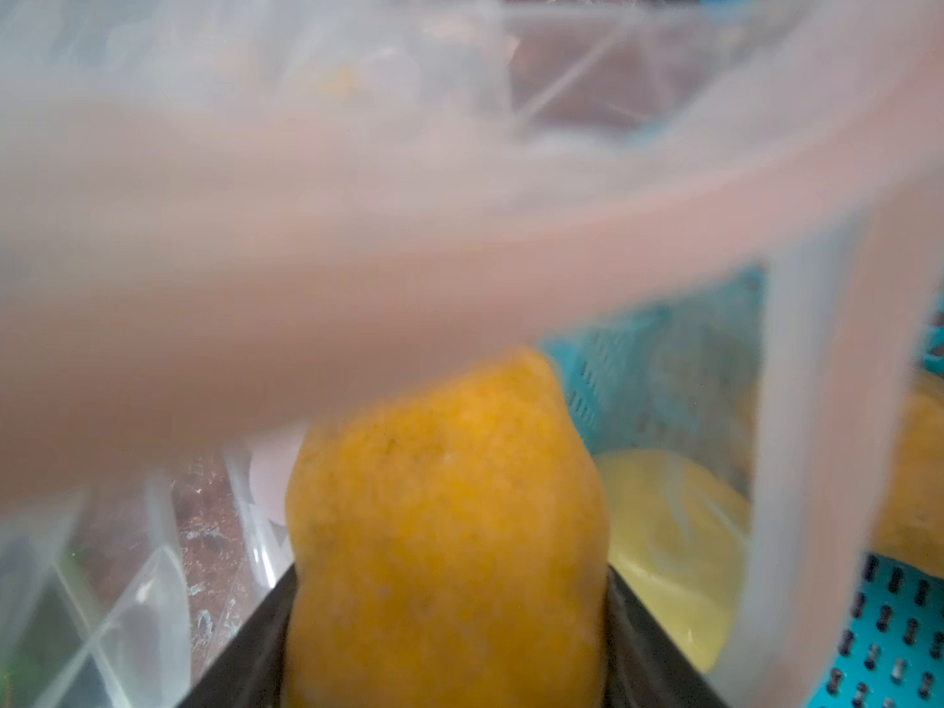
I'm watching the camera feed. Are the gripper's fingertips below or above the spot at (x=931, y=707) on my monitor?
above
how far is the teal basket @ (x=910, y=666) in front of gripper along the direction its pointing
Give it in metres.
~0.037 m
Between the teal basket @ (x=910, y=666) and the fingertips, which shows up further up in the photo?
the fingertips
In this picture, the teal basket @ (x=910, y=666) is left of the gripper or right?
right
